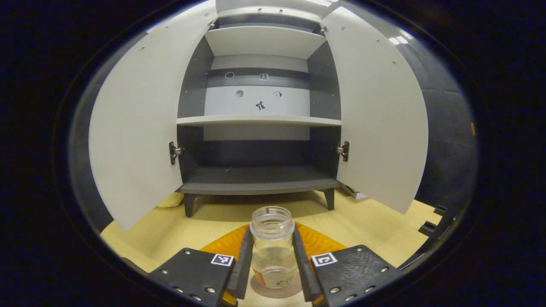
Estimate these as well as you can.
Please report the distance between the lens and the orange coaster @ [315, 243]. Use centimetres. Use a full sentence.
From the lens, the orange coaster @ [315, 243] is about 8.8 centimetres away.

What distance separates the spot at [331, 181] from the camera? Use centimetres. Use a full sentence.
In camera coordinates, the spot at [331, 181] has a depth of 42.0 centimetres.

In terms of distance from the camera, does the cabinet @ [260, 128] exceed the spot at [313, 180]?
Yes

